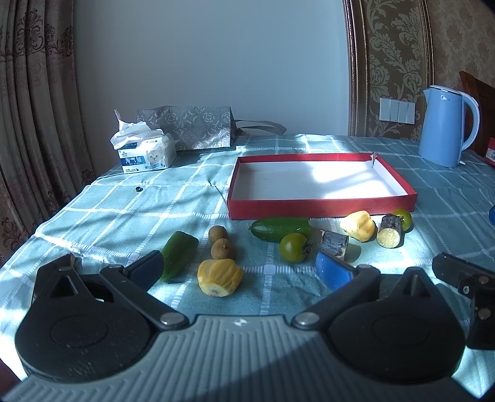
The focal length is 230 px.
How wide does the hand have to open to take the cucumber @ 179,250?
About 3.6 centimeters.
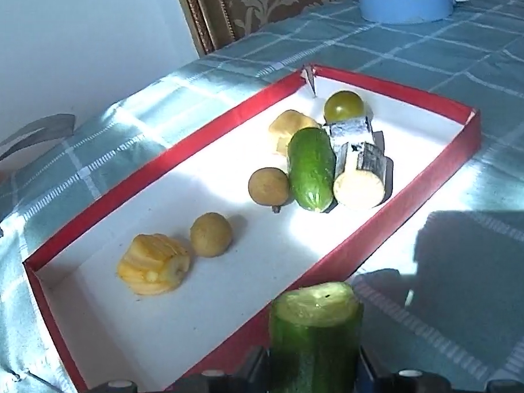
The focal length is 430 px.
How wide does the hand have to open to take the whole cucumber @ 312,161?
About 3.0 centimeters.
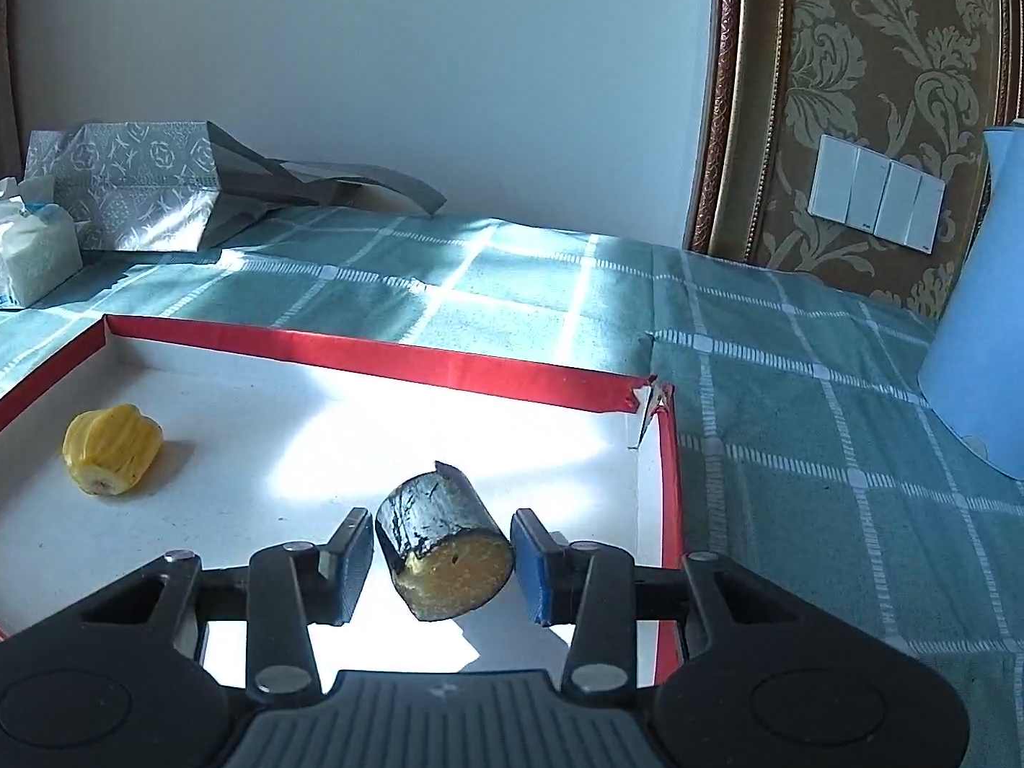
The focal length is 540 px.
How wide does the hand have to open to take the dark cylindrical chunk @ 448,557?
About 2.7 centimeters.
